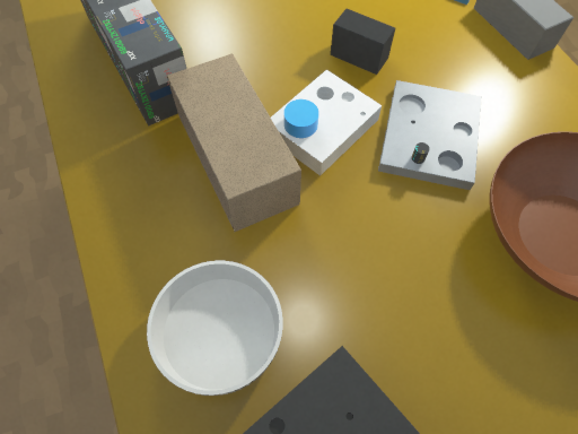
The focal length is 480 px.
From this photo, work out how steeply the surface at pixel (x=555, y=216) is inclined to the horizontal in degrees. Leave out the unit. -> 0
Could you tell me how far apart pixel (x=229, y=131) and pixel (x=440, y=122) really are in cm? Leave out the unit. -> 27.2
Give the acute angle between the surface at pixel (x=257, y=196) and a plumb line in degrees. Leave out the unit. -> 0
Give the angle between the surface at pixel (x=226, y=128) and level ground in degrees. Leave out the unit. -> 0
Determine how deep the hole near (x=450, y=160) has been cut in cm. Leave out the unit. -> 1.3
